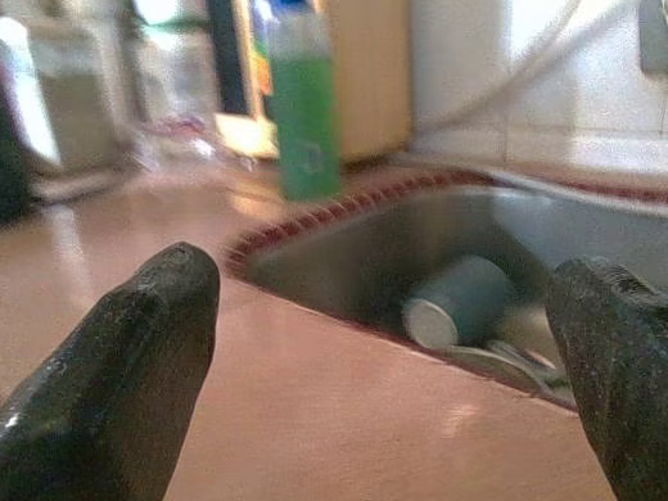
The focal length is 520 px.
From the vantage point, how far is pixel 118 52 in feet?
2.90

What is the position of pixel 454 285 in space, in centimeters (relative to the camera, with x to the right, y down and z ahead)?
(11.7, 3.5, 50.4)

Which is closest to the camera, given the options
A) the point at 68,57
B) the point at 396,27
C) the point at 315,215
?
the point at 315,215

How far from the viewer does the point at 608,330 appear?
0.08 m

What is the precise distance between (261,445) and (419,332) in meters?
0.34

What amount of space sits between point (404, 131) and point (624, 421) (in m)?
0.60

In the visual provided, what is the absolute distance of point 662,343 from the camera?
0.07 m

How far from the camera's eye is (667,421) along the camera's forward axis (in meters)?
0.07

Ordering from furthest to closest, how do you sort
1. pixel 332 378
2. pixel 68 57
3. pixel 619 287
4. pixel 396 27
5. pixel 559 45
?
1. pixel 68 57
2. pixel 396 27
3. pixel 559 45
4. pixel 332 378
5. pixel 619 287

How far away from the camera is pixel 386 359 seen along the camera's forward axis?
0.23 m

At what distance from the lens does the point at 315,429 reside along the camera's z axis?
0.623ft

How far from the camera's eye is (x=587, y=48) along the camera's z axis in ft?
1.69

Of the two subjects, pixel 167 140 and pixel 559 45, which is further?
pixel 167 140

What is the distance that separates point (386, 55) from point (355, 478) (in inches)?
20.37

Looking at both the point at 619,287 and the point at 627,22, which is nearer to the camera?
the point at 619,287

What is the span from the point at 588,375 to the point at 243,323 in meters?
0.21

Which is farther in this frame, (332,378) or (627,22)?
(627,22)

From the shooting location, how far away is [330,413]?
0.653ft

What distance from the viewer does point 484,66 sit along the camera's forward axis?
593 millimetres

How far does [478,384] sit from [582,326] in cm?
12.8

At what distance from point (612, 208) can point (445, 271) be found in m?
0.17

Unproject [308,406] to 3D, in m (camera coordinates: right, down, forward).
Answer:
(-0.010, 0.061, 0.203)

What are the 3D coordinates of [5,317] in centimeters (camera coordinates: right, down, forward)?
(-19.7, 4.0, 31.0)
